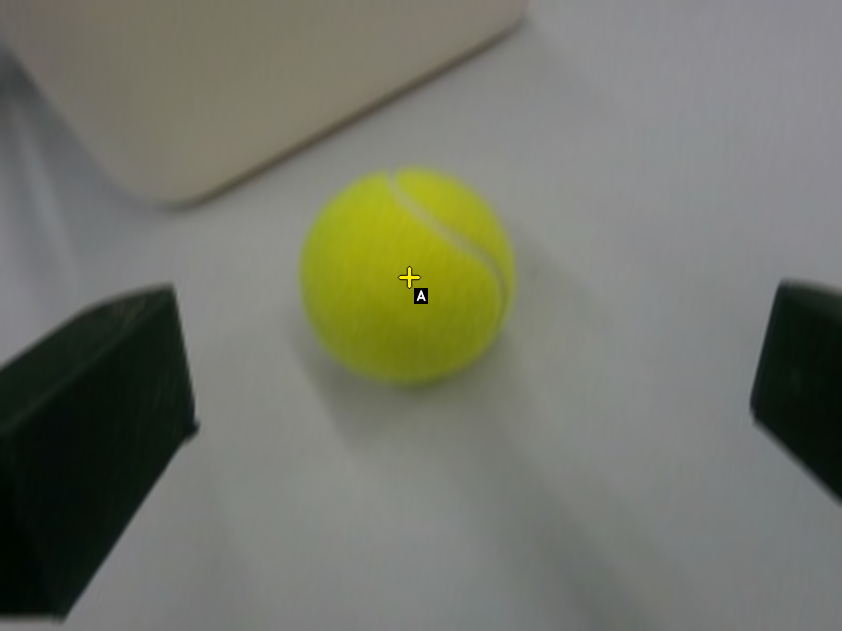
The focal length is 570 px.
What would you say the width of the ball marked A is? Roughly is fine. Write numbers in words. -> six centimetres
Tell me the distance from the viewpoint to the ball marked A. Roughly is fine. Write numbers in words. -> fifteen centimetres
